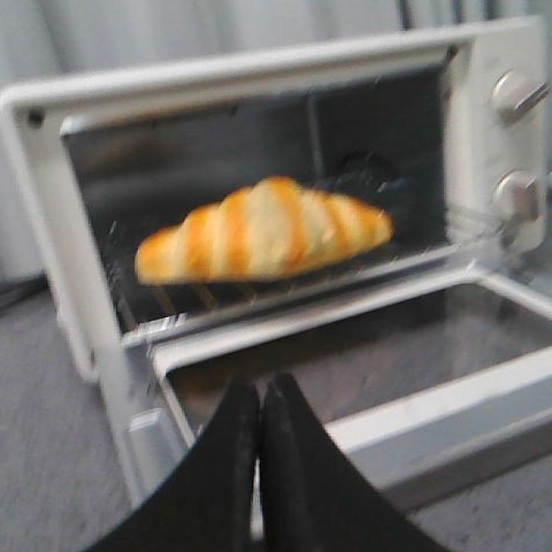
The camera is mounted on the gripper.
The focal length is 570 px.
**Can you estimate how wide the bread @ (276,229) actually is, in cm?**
5.8 cm

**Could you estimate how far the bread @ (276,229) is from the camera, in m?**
0.316 m

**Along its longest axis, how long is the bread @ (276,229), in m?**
0.144 m

